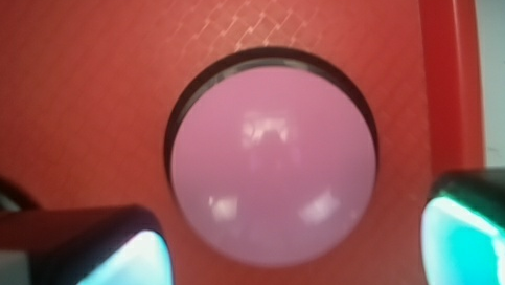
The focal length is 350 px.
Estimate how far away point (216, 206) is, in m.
0.120
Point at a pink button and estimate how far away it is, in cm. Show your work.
Location: (273, 169)
Edge pixels: (271, 47), (271, 266)
Size in pixels = 266 - 47 = 219 px
Physical size: about 8.3 cm
Depth = focal length * physical size / size in pixels = 350 * 8.3 / 219 = 13.3 cm
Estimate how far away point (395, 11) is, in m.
0.160
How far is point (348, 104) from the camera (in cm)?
12.3
